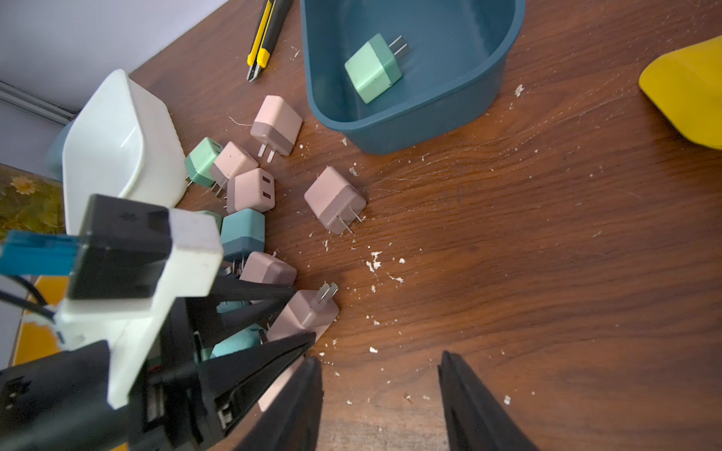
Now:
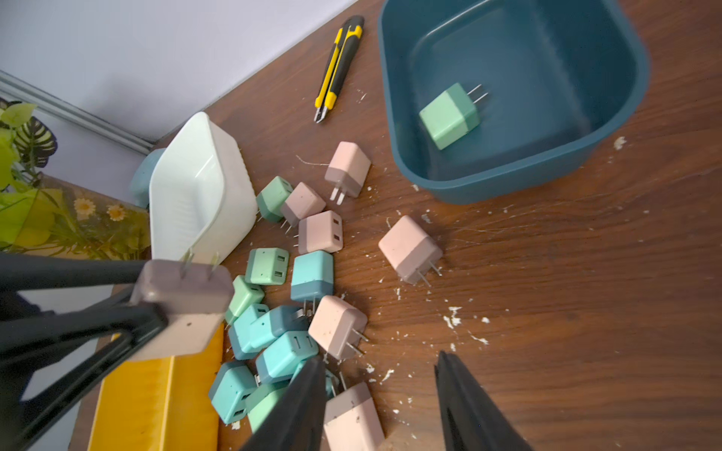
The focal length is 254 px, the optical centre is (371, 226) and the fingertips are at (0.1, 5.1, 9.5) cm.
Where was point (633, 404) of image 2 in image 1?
[515, 317]
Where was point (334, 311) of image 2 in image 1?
[260, 265]
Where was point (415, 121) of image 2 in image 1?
[342, 74]
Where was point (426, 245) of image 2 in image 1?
[346, 193]
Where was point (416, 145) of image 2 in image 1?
[342, 98]
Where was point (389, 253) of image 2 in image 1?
[313, 203]
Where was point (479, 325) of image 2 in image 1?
[397, 266]
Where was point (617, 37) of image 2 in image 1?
out of view
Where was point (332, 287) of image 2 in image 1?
[263, 245]
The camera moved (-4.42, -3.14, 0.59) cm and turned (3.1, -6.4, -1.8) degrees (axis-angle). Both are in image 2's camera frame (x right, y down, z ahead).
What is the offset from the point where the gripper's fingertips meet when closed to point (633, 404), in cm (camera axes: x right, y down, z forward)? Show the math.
In image 1: (515, 317)
Lens distortion: small
Corrected for the turn = (515, 317) rotated by (-3.1, 6.4, 1.8) degrees = (556, 346)
Shift in x = 556 - 633 = -77 px
Pixels from centre = 556 - 371 = 185 px
Depth = (focal length * move right - pixels from centre * move ahead) / shift = (254 * (-4.42) - 185 * 0.59) / (-77) = (-1122.68 - 109.15) / (-77) = -1231.83 / (-77) = 16.0 cm
Right of the camera ≈ 16.6 cm
Down from the camera ≈ 10.6 cm
From the fingertips = (right, down, depth) - fingertips = (16.6, 10.6, 16.0) - (0.1, 5.1, 9.5) = (16.5, 5.5, 6.5) cm
Would closing now pinch that exact spot? no
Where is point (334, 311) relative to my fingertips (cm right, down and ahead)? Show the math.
In image 1: (260, 265)
Lens distortion: small
Corrected for the turn = (260, 265) rotated by (-3.1, 6.4, 1.8) degrees = (290, 274)
Shift in x = 290 - 334 = -44 px
Pixels from centre = 290 - 371 = -81 px
Depth = (focal length * move right - pixels from centre * move ahead) / shift = (254 * (-4.42) - (-81) * 0.59) / (-44) = (-1122.68 - (-47.79)) / (-44) = -1074.89 / (-44) = 24.4 cm
Right of the camera ≈ -3.6 cm
Down from the camera ≈ 7.6 cm
From the fingertips = (right, down, depth) - fingertips = (-3.6, 7.6, 24.4) - (0.1, 5.1, 9.5) = (-3.7, 2.5, 14.9) cm
Would closing now pinch that exact spot? no
